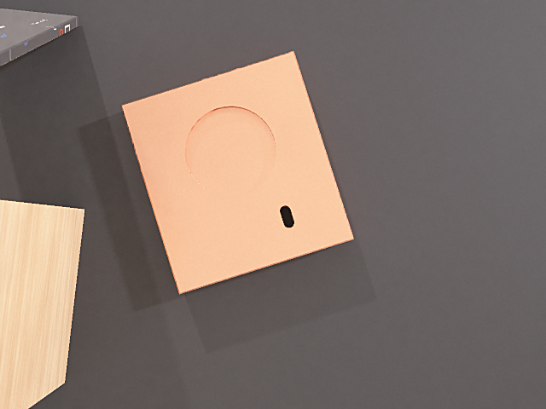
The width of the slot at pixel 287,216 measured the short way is 0.4 cm.
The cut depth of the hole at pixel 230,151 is 0.3 cm.
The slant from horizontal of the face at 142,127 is 0 deg.
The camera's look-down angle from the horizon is 88 deg.
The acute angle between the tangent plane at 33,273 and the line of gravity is 0 deg.
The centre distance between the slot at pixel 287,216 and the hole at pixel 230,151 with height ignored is 3.4 cm.
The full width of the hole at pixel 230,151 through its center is 3.6 cm.
